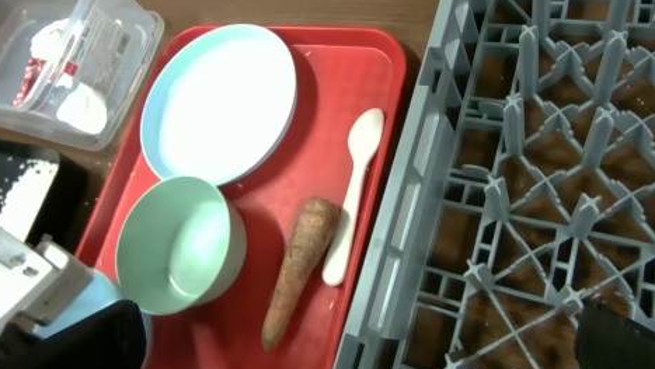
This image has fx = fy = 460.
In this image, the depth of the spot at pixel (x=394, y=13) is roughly 44 centimetres.
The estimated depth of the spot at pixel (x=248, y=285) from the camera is 41 centimetres.
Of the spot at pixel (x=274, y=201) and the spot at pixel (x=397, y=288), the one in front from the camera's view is the spot at pixel (x=397, y=288).
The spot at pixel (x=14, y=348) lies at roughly 32 centimetres from the camera.
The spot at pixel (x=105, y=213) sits 49 centimetres from the camera.
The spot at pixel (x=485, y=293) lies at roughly 32 centimetres from the camera.
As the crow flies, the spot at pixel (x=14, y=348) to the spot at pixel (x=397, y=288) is 25 centimetres.
